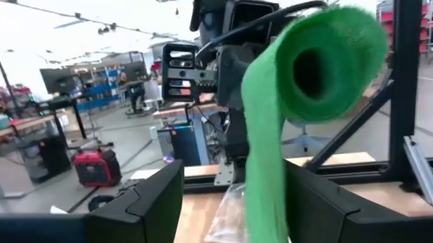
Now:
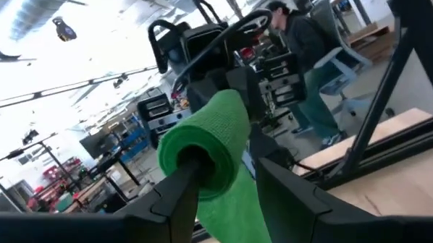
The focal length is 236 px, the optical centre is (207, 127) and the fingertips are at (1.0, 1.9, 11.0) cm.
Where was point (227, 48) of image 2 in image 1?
[270, 30]
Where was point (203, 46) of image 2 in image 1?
[249, 19]
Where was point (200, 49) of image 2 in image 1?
[246, 21]
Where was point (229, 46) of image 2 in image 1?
[272, 29]
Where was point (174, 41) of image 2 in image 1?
[218, 4]
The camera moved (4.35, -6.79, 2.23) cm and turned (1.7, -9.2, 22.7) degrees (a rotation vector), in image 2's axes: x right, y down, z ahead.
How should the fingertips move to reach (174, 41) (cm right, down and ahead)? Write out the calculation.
In image 1: (218, 4)
Lens distortion: small
With the camera's turn undone = (218, 4) rotated by (-1.7, 9.2, -22.7) degrees = (208, 10)
Shift in x = 208 - 174 = 34 px
Pixels from centre = 208 - 207 = 1 px
Depth = (focal length * move right - pixels from centre * move ahead) / shift = (236 * 4.35 - 1 * 2.23) / 34 = (1026.6 - 2.23) / 34 = 1024.37 / 34 = 30.1 cm
Right of the camera ≈ -4.3 cm
Down from the camera ≈ -11.1 cm
Offset = (right, down, depth) - fingertips = (-4.3, -11.1, 30.1) - (1.0, 1.9, 11.0) = (-5.3, -13.0, 19.1) cm
Between the fingers? no
